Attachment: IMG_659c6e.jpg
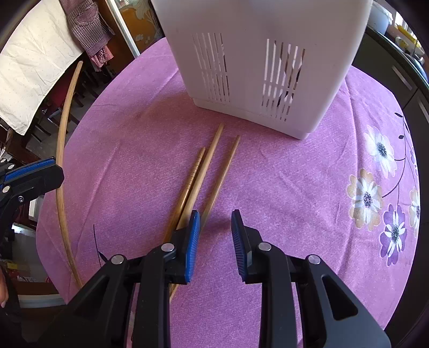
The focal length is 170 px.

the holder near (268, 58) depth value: 3 inches
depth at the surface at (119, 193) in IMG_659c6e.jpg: 6 inches
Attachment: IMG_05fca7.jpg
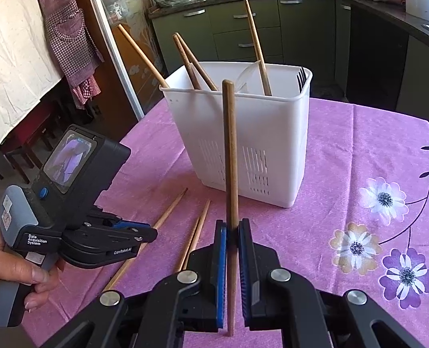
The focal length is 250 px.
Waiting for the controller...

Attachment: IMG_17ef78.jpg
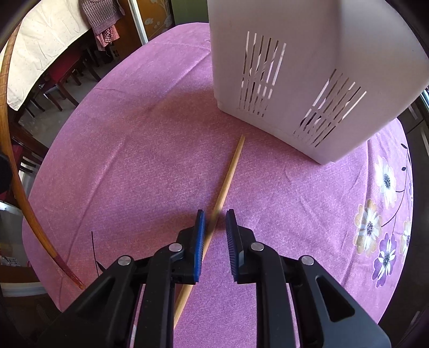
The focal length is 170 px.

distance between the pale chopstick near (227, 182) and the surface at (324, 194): 4 inches
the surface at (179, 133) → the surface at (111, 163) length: 3 inches
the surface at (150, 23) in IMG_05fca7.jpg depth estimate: 58 inches
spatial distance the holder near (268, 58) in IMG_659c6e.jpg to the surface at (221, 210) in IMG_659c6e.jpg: 5 inches
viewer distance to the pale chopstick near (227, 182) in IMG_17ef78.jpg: 5 inches
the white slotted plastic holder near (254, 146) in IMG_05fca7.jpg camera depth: 9 inches
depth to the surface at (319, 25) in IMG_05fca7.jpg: 53 inches
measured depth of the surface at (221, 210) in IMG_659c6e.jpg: 5 inches
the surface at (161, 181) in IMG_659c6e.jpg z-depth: 6 inches
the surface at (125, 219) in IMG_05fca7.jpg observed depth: 13 inches
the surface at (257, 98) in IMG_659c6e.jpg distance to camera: 5 inches
